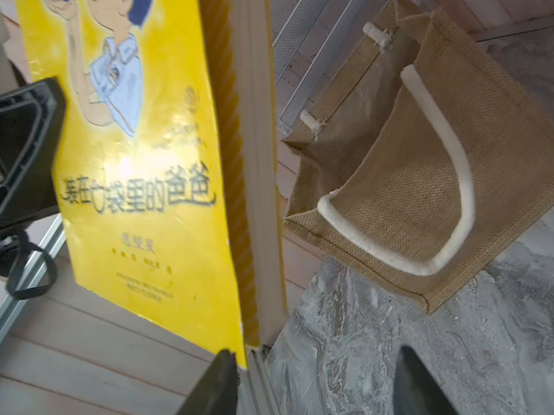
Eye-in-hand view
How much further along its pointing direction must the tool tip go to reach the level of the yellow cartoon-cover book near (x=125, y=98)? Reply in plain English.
The approach-axis offset between the TCP and the yellow cartoon-cover book near (x=125, y=98) is 8.7 centimetres.
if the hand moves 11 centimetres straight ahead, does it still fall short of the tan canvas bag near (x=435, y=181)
Yes
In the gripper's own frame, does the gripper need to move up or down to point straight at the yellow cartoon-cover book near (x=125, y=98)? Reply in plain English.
To aim directly at the yellow cartoon-cover book near (x=125, y=98), the end effector must shift, in its own frame, up.
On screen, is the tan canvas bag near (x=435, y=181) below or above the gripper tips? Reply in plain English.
The tan canvas bag near (x=435, y=181) appears above the gripper tips in the 2D image.
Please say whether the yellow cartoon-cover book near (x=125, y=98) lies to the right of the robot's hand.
No
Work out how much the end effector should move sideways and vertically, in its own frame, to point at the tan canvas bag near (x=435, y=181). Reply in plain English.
In the tool frame, pointing the fingers straight at the tan canvas bag near (x=435, y=181) calls for a shift of 11.9 centimetres to the right and 9.2 centimetres down.
